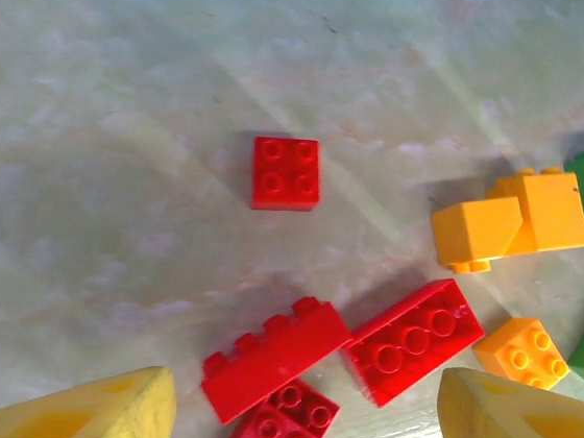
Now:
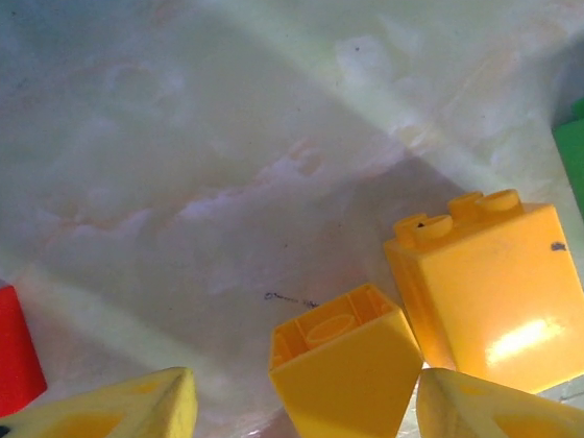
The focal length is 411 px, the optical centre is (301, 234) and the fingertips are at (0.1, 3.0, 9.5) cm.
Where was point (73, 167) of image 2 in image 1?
[354, 110]
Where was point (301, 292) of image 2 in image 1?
[444, 201]
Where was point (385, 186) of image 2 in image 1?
[490, 166]
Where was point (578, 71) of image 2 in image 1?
[577, 144]
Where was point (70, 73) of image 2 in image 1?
[364, 71]
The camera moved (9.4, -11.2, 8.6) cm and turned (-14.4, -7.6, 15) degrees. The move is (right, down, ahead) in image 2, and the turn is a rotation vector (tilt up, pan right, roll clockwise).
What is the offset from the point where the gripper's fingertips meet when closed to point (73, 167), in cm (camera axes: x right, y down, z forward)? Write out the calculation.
Same point in image 1: (354, 110)
Lens distortion: small
Without the rotation = (354, 110) rotated by (14.4, 7.6, -15) degrees = (366, -38)
Shift in x = 366 - 73 = 293 px
Pixels from centre = 366 - 301 = 65 px
Depth = (focal length * move right - pixels from centre * move ahead) / shift = (411 * 9.4 - 65 * 8.6) / 293 = (3863.4 - 559) / 293 = 3304.4 / 293 = 11.3 cm
Right of the camera = (x - centre x) * depth / focal length = (73 - 301) * 11.3 / 411 = -6.3 cm
Down from the camera = (y - centre y) * depth / focal length = (167 - 234) * 11.3 / 411 = -1.8 cm
Offset = (right, down, depth) - fingertips = (-6.3, -1.8, 11.3) - (0.1, 3.0, 9.5) = (-6.4, -4.8, 1.8) cm
Between the fingers? no
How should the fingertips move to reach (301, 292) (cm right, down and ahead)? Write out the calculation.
Same point in image 1: (444, 201)
Lens distortion: small
Without the rotation = (444, 201) rotated by (14.4, 7.6, -15) degrees = (490, 39)
Shift in y = 39 - 292 = -253 px
Pixels from centre = 39 - 234 = -195 px
Depth = (focal length * move down - pixels from centre * move ahead) / shift = (411 * (-11.2) - (-195) * 8.6) / (-253) = (-4603.2 - (-1677)) / (-253) = -2926.2 / (-253) = 11.6 cm
Right of the camera = (x - centre x) * depth / focal length = (301 - 301) * 11.6 / 411 = 0.0 cm
Down from the camera = (y - centre y) * depth / focal length = (292 - 234) * 11.6 / 411 = 1.6 cm
Offset = (right, down, depth) - fingertips = (0.0, 1.6, 11.6) - (0.1, 3.0, 9.5) = (-0.1, -1.4, 2.1) cm
Between the fingers? no
